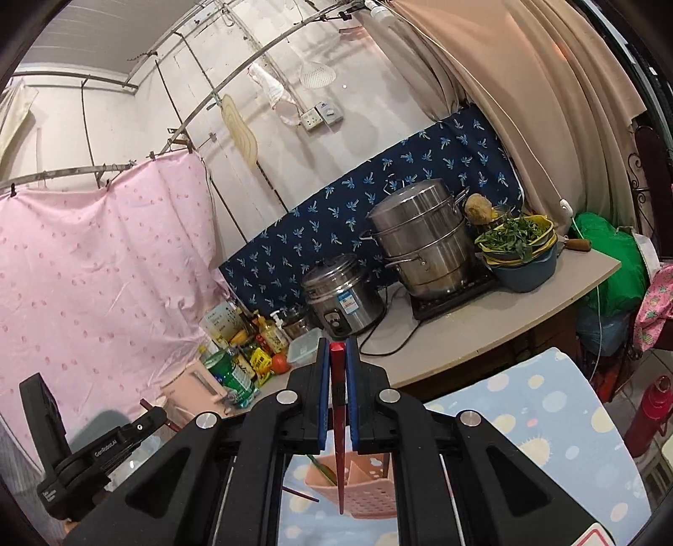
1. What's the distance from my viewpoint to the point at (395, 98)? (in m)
0.942m
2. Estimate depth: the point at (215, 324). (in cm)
111.1cm
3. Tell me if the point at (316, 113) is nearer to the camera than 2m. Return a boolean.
true
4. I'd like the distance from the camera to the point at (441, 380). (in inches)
24.9in
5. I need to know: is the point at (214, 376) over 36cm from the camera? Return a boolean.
true
